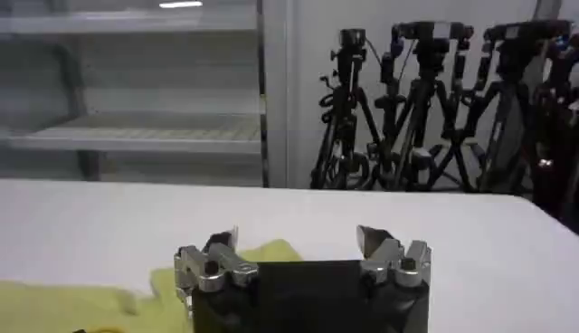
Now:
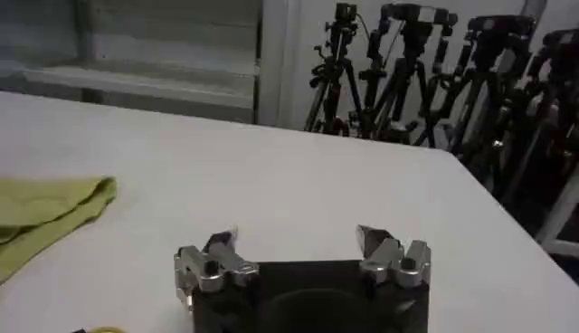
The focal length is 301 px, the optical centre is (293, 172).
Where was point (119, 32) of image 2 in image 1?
[112, 84]
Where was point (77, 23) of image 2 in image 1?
[67, 80]
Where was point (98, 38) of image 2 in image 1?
[90, 93]
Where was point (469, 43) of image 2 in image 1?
[488, 55]
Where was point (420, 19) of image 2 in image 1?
[435, 36]
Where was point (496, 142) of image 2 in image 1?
[542, 161]
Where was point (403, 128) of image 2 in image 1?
[427, 153]
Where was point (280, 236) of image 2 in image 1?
out of view
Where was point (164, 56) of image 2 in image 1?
[160, 104]
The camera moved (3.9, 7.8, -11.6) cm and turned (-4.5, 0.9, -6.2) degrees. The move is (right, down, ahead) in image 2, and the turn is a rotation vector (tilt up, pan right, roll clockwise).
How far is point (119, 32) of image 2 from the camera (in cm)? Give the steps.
In image 1: (112, 84)
Lens distortion: small
Corrected for the turn = (112, 84) rotated by (4.5, -0.9, 6.2) degrees = (112, 36)
Disparity in x = 112 − 119 = -7 px, too small to triangulate
Depth by eye ≈ 136.0 cm
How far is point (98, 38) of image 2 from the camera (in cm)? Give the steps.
In image 1: (90, 93)
Lens distortion: small
Corrected for the turn = (90, 93) rotated by (4.5, -0.9, 6.2) degrees = (89, 43)
Disparity in x = 89 − 98 = -9 px, too small to triangulate
Depth by eye ≈ 138.0 cm
